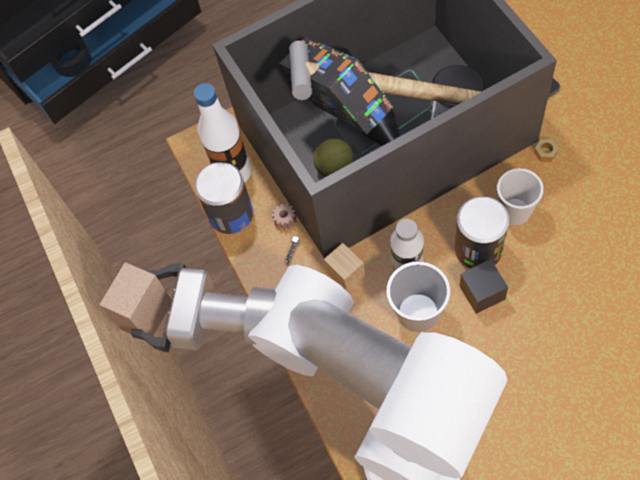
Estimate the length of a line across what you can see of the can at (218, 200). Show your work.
True size ≈ 7.1 cm
Endpoints: (202, 206), (246, 190)
Apparent size = √((246 − 202)² + (206 − 190)²) = 47 px
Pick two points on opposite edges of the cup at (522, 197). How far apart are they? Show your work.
True size ≈ 7.4 cm
Endpoints: (510, 170), (530, 214)
Apparent size = √((530 − 510)² + (214 − 170)²) = 48 px
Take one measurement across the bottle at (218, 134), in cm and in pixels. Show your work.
True size ≈ 5.7 cm
Endpoints: (201, 140), (237, 128)
Apparent size = √((237 − 201)² + (140 − 128)²) = 38 px
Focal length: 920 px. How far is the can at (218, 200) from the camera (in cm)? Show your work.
Depth = focal length × true size ÷ apparent size = 920 × 7.1 ÷ 47 = 139.0 cm
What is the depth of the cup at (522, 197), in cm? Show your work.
Depth = focal length × true size ÷ apparent size = 920 × 7.4 ÷ 48 = 141.8 cm
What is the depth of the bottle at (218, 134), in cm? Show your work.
Depth = focal length × true size ÷ apparent size = 920 × 5.7 ÷ 38 = 138.0 cm
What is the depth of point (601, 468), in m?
1.273
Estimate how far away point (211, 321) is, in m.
1.264
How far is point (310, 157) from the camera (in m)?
1.523
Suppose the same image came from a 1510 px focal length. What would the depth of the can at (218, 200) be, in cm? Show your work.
Depth = focal length × true size ÷ apparent size = 1510 × 7.1 ÷ 47 = 228.1 cm
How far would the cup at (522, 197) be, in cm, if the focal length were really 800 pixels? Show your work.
Depth = focal length × true size ÷ apparent size = 800 × 7.4 ÷ 48 = 123.3 cm
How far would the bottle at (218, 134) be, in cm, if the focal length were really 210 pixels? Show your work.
Depth = focal length × true size ÷ apparent size = 210 × 5.7 ÷ 38 = 31.5 cm
